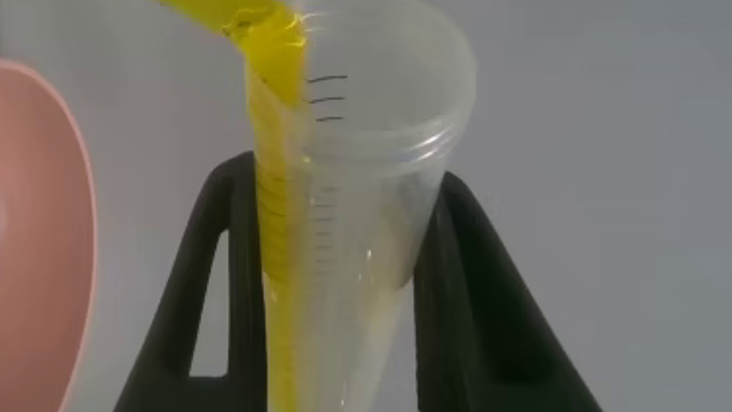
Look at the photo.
depth at the point at (551, 112) (cm) ... 29.6
measured depth of the point at (65, 41) (cm) ... 28.3
the point at (203, 411) distance to camera (cm) ... 7.6
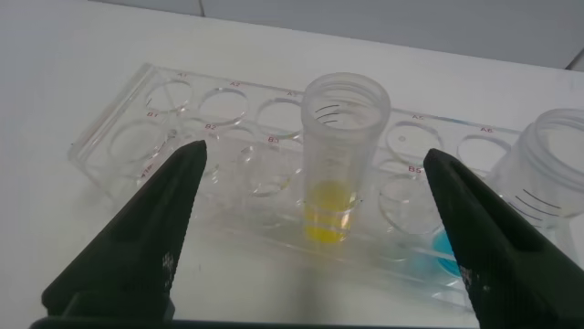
depth at the point at (97, 38) (cm) ... 33.7
measured depth of the point at (439, 257) (cm) ... 17.4
the point at (568, 299) distance to camera (cm) ... 6.3
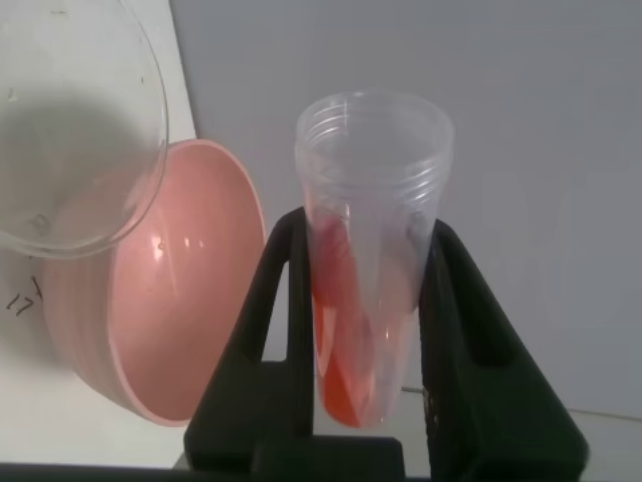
depth at the point at (500, 392) (cm) ... 7.0
measured depth of the point at (276, 433) (cm) ... 6.6
the point at (523, 271) distance to camera (cm) ... 31.8
